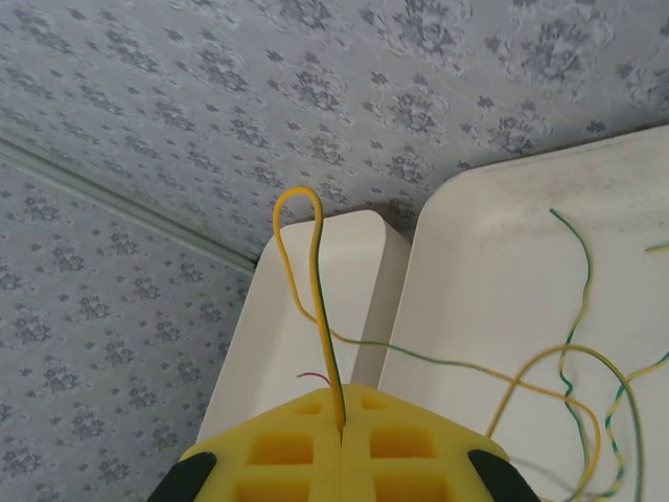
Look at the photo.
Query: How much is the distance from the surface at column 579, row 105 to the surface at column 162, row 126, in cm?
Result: 42.1 cm
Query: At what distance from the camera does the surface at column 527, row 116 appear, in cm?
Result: 32.3 cm
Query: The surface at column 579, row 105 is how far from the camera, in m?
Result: 0.300 m
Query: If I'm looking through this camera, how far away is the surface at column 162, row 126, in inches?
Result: 18.6 in
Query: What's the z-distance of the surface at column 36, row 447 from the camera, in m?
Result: 0.595 m
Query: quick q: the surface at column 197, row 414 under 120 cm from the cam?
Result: yes
